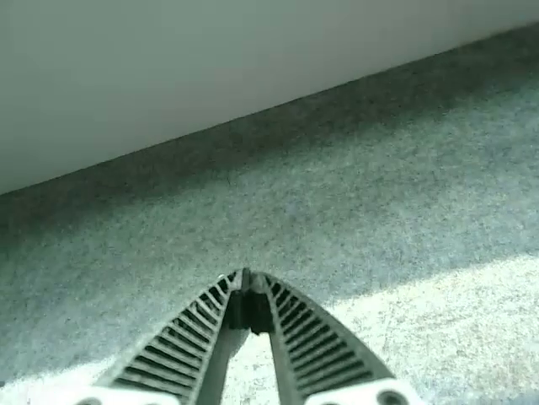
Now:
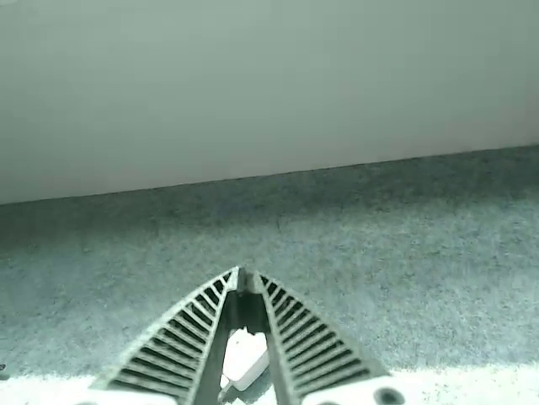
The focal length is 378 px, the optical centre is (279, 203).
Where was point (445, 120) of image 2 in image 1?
[373, 37]
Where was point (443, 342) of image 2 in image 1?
[393, 264]
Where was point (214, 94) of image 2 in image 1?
[129, 55]
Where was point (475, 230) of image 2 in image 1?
[413, 149]
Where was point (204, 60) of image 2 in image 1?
[107, 20]
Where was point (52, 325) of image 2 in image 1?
[31, 326]
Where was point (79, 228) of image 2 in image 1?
[30, 223]
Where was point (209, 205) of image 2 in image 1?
[156, 172]
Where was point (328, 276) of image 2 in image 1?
[284, 222]
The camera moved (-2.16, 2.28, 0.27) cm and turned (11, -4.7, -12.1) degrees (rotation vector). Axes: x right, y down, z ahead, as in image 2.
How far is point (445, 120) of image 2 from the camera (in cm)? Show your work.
Match in image 1: (373, 37)
Lens distortion: small
Without the rotation = (373, 37) rotated by (-11, 4.7, 12.1) degrees = (425, 139)
Shift in x = 425 - 445 = -20 px
Pixels from centre = 425 - 279 = 146 px
Depth = (focal length · move right - pixels from centre · move ahead) / shift = (378 · (-2.16) - 146 · 0.27) / (-20) = (-816.48 - 39.42) / (-20) = -855.9 / (-20) = 42.8 cm
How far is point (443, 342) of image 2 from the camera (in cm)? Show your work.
Match in image 1: (393, 264)
Lens distortion: small
Without the rotation = (393, 264) rotated by (-11, 4.7, 12.1) degrees = (411, 373)
Shift in x = 411 - 443 = -32 px
Pixels from centre = 411 - 279 = 132 px
Depth = (focal length · move right - pixels from centre · move ahead) / shift = (378 · (-2.16) - 132 · 0.27) / (-32) = (-816.48 - 35.64) / (-32) = -852.12 / (-32) = 26.6 cm
